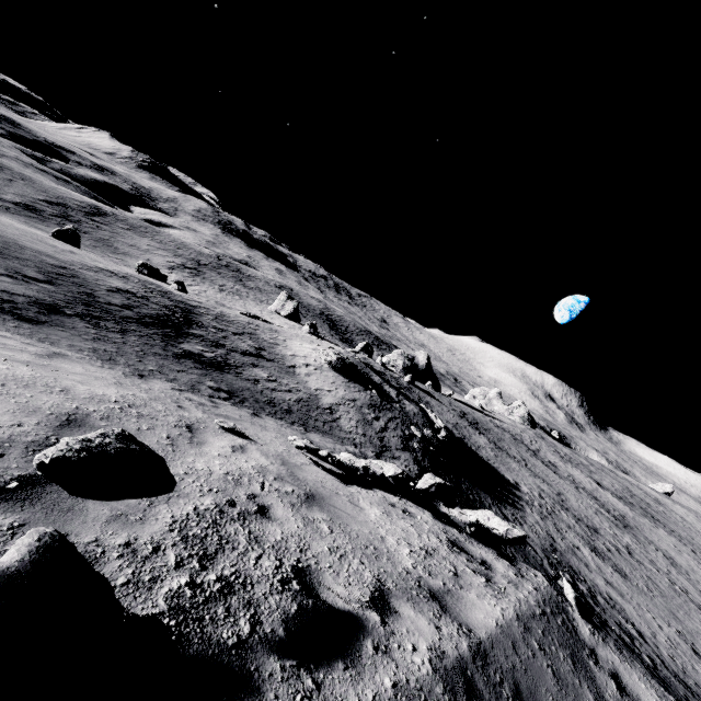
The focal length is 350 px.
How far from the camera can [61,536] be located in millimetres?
2533

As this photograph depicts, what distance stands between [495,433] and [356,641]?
58.9 metres

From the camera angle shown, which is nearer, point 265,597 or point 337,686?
point 337,686

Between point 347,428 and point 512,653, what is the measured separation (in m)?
15.7

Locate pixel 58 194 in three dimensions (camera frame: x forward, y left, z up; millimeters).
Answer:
(61281, 51036, 27289)

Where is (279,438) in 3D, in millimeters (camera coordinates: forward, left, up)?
(10305, 2077, -2592)

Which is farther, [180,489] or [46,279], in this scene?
[46,279]

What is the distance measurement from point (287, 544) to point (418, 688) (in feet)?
6.87

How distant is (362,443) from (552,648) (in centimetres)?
1468

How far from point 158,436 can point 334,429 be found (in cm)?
1300

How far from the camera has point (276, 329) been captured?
36.5m

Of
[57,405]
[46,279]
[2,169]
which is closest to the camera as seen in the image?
[57,405]

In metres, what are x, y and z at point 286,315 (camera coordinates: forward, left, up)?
(66.12, 12.09, 6.51)

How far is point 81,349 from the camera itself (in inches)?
382

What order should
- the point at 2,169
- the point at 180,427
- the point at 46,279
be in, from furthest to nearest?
the point at 2,169, the point at 46,279, the point at 180,427

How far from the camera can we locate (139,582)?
313 centimetres

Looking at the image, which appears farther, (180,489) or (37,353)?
(37,353)

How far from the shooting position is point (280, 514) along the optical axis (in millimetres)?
5395

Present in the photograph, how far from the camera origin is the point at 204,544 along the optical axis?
156 inches

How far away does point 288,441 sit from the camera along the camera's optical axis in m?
10.5

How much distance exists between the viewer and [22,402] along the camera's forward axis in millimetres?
4969

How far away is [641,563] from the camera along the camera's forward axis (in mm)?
32375

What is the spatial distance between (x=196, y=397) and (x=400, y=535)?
281 inches
